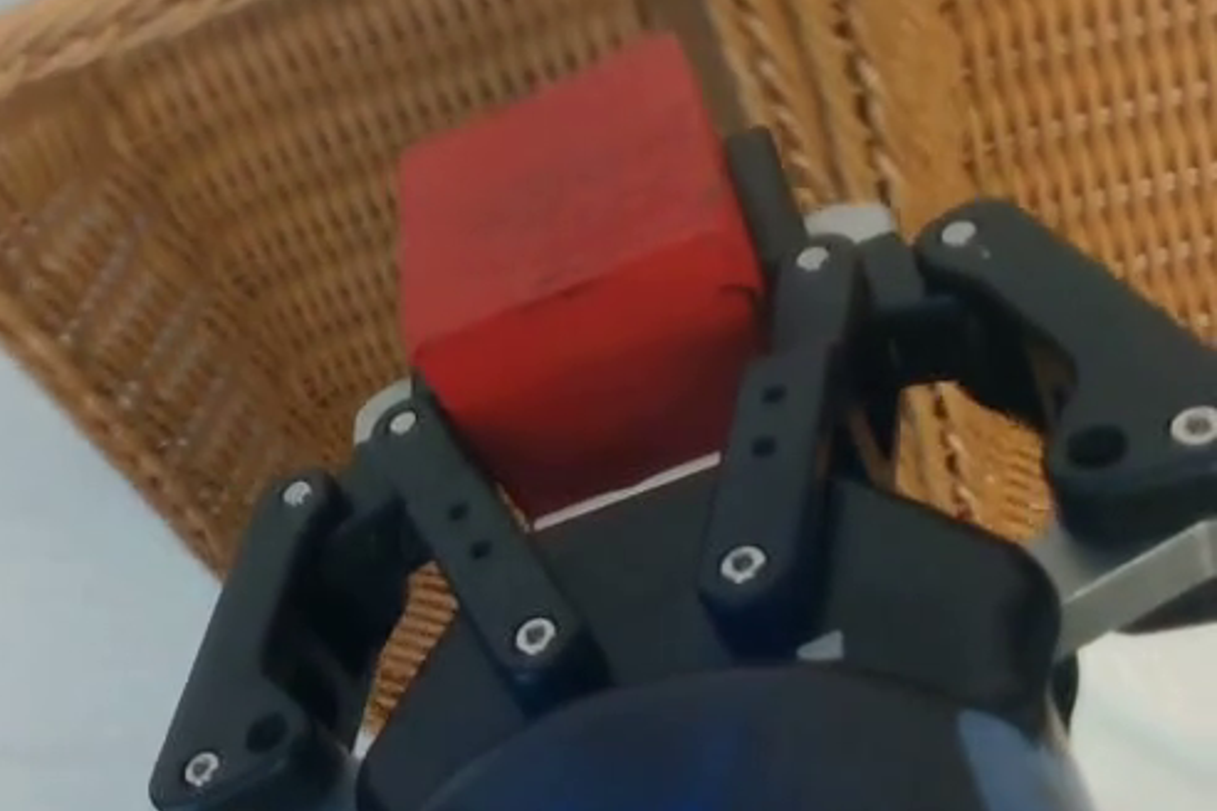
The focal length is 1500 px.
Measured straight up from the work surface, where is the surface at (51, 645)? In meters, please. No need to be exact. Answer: ~0.00 meters
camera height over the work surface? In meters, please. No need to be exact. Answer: ~0.32 meters
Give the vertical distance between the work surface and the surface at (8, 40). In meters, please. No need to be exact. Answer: ~0.06 meters
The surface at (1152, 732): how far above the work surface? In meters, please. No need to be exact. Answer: ~0.00 meters
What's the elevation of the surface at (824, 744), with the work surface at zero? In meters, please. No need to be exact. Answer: ~0.26 meters
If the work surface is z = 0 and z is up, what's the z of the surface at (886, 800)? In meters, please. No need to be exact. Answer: ~0.27 meters
